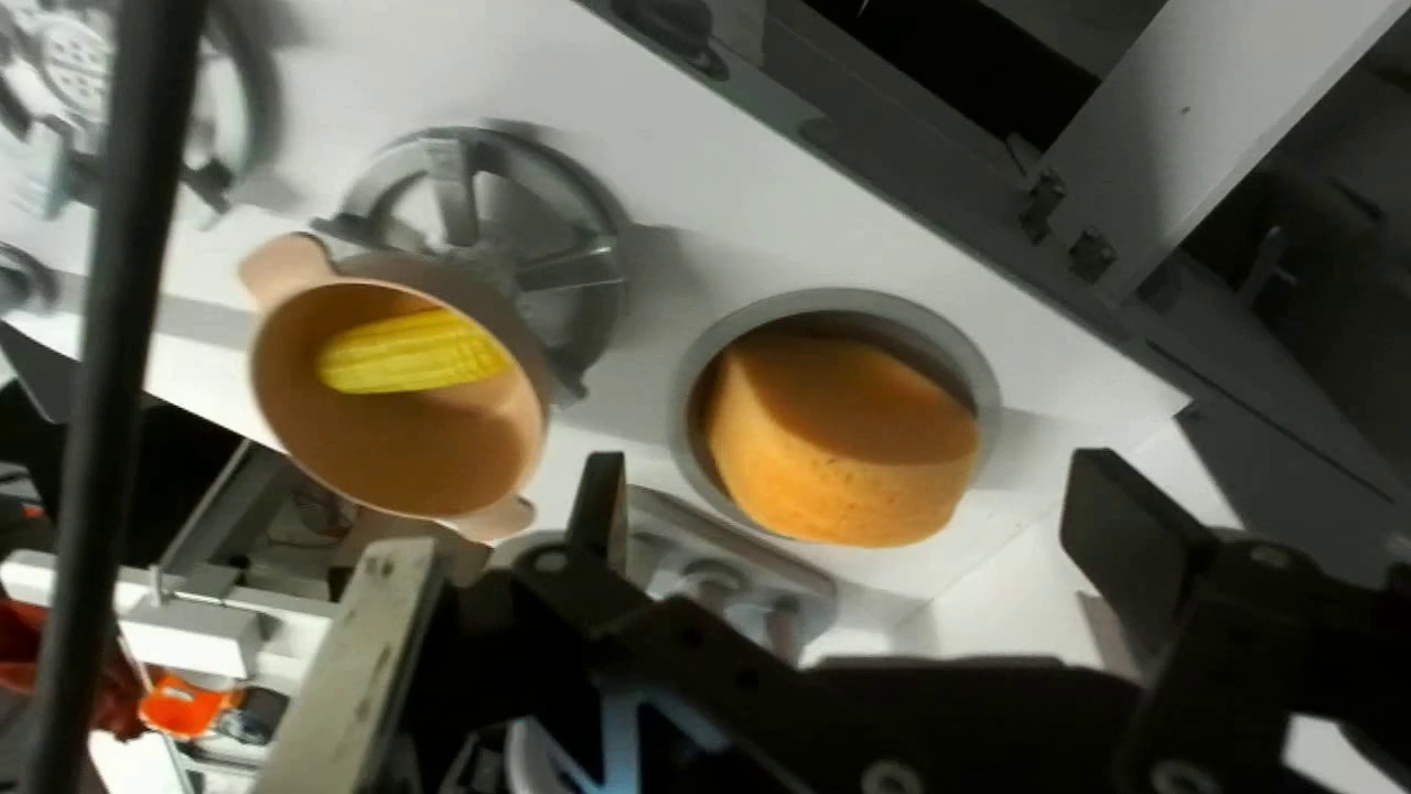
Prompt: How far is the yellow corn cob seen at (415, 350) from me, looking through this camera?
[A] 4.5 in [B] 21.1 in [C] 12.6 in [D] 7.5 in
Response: [C]

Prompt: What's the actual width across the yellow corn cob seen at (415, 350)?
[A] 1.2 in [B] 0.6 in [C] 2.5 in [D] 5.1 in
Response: [A]

